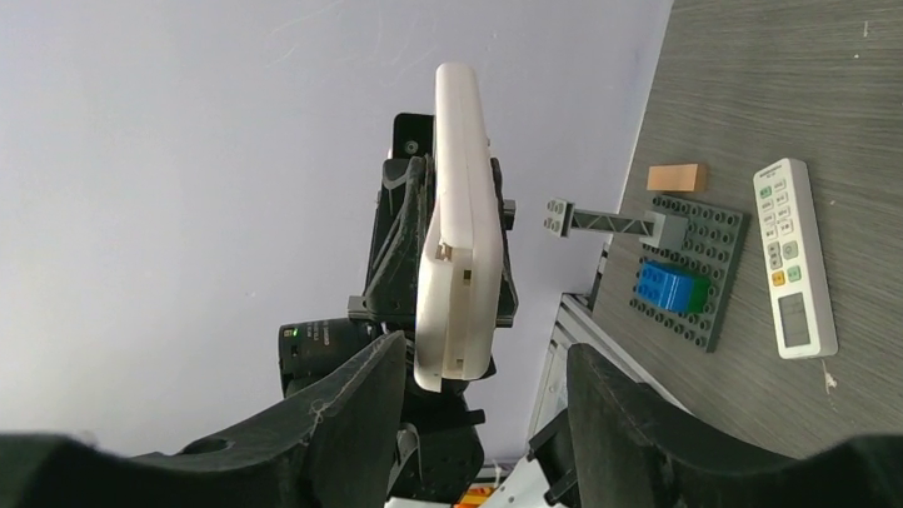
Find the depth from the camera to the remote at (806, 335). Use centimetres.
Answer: 37.9 centimetres, roughly.
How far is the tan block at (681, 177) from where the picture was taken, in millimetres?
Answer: Close to 522 millimetres.
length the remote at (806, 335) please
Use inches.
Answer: That's around 5.8 inches.
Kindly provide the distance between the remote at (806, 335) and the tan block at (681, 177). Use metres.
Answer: About 0.205 metres apart.
